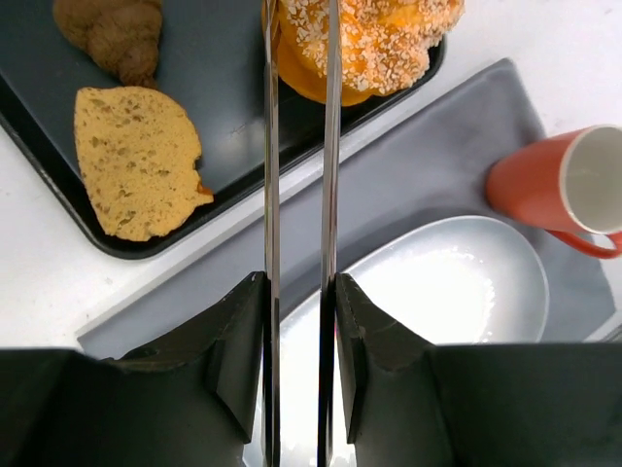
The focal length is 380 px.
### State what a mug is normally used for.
Holding drinks.

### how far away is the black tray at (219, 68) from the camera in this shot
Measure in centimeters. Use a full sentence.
From where the picture was taken, the black tray at (219, 68) is about 31.1 centimeters away.

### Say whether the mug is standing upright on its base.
No, the mug is lying on its side.

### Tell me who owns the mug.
The photo can't show who owns the mug, so I can't tell.

